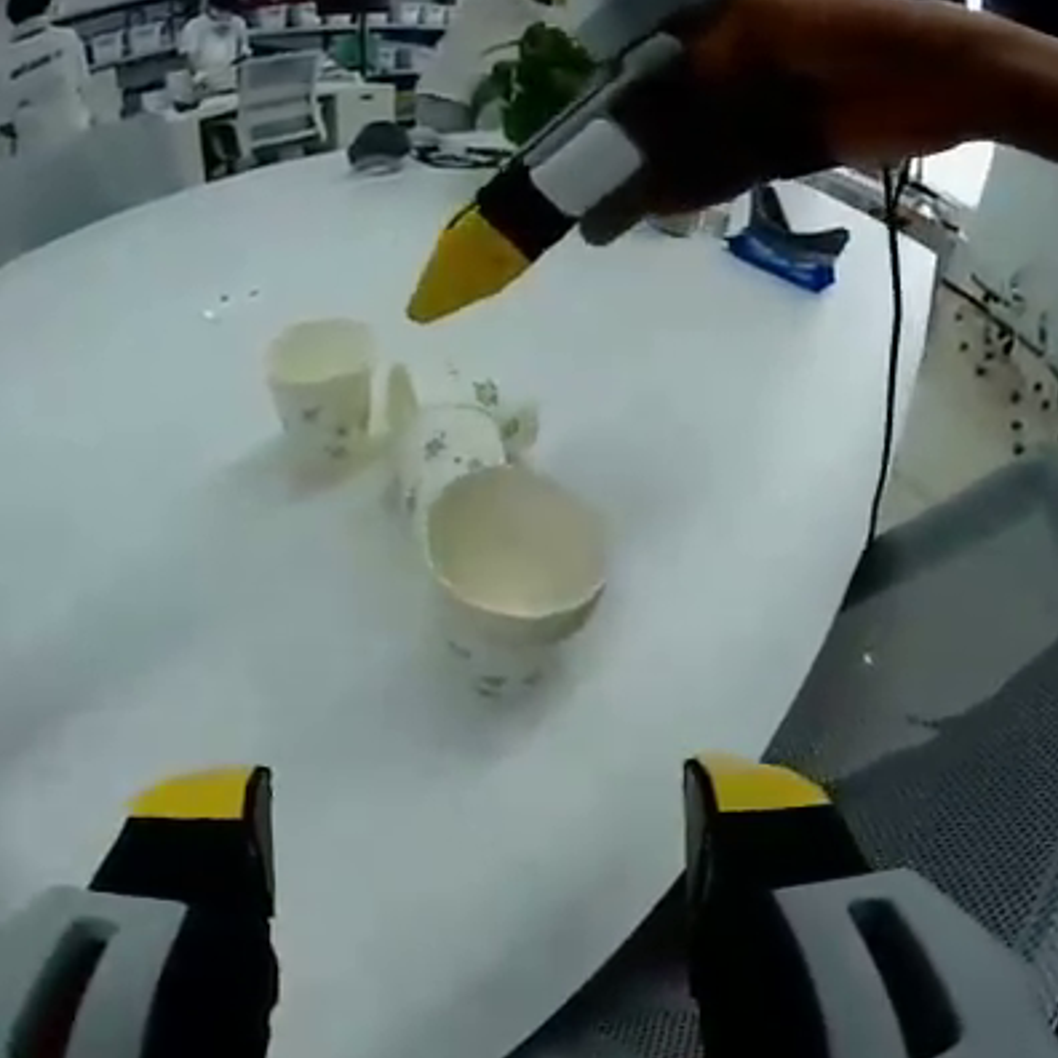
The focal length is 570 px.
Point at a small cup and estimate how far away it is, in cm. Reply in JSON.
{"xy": [319, 359], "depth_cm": 31.7}
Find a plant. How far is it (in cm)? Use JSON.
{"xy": [533, 86], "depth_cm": 64.8}
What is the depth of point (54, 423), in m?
0.390
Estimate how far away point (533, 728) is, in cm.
25.7
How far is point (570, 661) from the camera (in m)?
0.283
